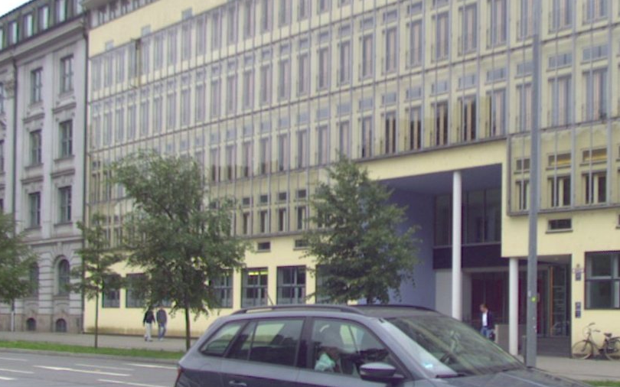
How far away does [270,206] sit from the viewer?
36.3 metres

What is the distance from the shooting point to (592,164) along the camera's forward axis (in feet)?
84.0

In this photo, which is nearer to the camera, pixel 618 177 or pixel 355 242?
pixel 355 242

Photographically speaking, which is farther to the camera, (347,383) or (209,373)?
(209,373)

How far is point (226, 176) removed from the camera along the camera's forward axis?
38817mm

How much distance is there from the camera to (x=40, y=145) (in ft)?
173

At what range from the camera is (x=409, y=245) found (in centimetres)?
2169

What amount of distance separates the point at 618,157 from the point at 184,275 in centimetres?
1511

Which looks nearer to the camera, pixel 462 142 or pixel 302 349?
pixel 302 349

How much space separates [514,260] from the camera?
27.4 m

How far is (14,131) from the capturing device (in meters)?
55.4

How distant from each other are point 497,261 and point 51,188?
31.4 metres

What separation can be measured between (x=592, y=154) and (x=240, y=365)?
21970mm

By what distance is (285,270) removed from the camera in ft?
119

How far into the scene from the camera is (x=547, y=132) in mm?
27021

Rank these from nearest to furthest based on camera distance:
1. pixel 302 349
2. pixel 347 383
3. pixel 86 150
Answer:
pixel 347 383
pixel 302 349
pixel 86 150

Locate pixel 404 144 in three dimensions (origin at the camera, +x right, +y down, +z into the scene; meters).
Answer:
(3.88, -1.87, 31.37)

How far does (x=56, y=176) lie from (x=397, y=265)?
117ft

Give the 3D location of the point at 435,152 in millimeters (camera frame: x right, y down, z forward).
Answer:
(4968, -1502, 30115)

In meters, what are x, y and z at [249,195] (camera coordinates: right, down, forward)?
(-2.89, 0.15, 37.48)

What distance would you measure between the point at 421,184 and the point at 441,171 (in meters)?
2.89

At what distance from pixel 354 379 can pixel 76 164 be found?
46.6 meters

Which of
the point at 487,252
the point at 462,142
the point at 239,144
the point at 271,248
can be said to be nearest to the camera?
the point at 462,142
